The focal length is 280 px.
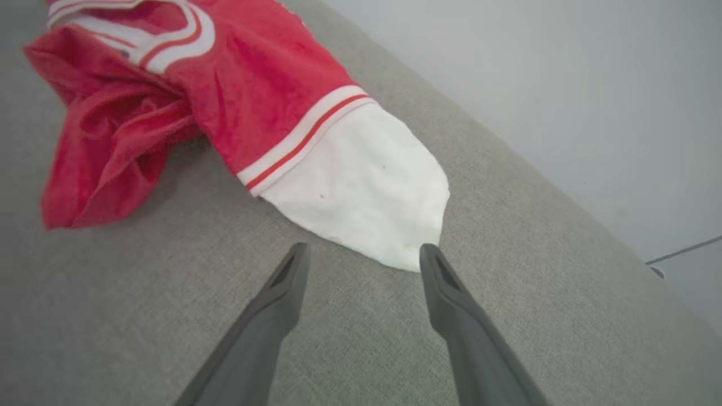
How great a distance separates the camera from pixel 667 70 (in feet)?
0.972

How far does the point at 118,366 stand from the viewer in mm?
124

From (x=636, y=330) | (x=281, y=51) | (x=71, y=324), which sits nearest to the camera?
(x=71, y=324)

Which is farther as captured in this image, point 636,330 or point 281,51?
point 636,330

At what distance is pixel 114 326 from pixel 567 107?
0.506 meters

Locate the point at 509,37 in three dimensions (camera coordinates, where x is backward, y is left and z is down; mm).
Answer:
(-361, -195, -217)

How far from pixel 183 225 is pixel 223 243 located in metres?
0.025

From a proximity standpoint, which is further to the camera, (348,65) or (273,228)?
(348,65)

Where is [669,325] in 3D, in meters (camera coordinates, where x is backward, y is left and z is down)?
(-0.261, -0.307, 0.122)

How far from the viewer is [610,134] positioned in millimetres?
364

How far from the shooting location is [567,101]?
0.369 meters

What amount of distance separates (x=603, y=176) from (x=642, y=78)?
14.1 centimetres

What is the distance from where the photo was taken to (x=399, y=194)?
6.53 inches

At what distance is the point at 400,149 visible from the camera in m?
0.170

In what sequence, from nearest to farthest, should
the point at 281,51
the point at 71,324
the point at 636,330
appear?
the point at 71,324, the point at 281,51, the point at 636,330

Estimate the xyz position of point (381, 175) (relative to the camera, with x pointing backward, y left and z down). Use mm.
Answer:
(-165, -12, -16)

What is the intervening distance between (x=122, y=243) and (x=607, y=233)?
0.422 m

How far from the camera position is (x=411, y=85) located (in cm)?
29.6

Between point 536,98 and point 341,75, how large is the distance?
33.8 cm

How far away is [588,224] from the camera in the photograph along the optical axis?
28.9cm

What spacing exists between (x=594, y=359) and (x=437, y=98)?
0.266 metres

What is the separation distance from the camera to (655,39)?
11.33 inches
